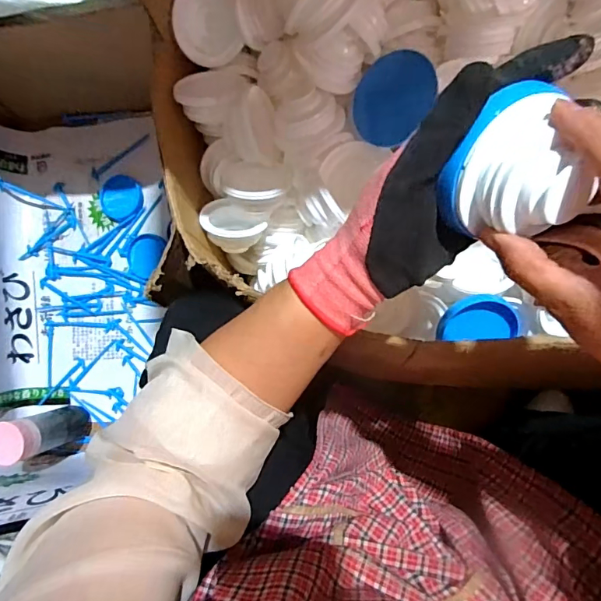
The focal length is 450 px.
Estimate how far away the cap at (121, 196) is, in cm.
82.7
